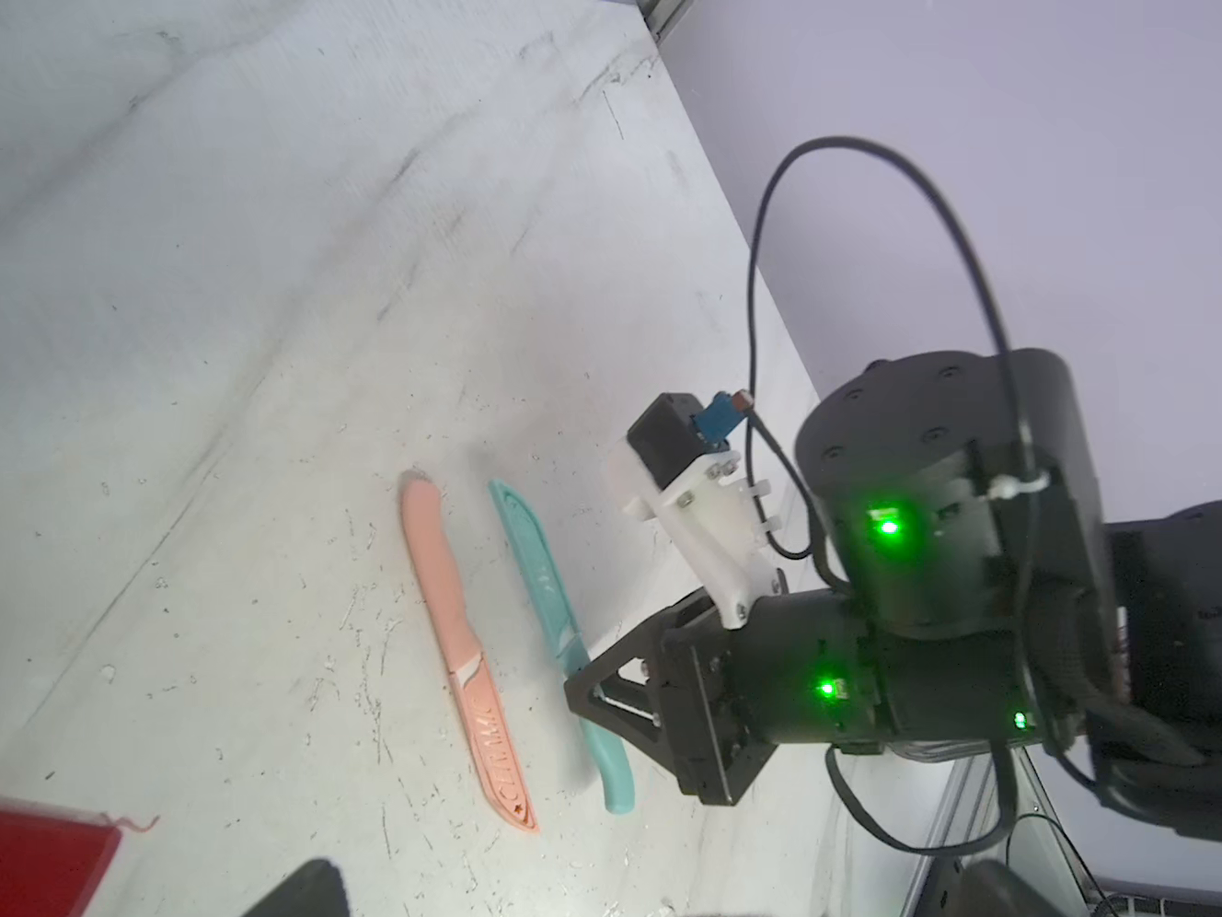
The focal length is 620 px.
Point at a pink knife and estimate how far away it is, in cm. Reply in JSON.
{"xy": [431, 554], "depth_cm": 29.9}
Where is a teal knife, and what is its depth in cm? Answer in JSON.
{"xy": [529, 546], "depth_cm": 34.2}
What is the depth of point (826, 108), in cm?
54.5
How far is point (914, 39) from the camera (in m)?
0.490
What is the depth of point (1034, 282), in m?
0.512
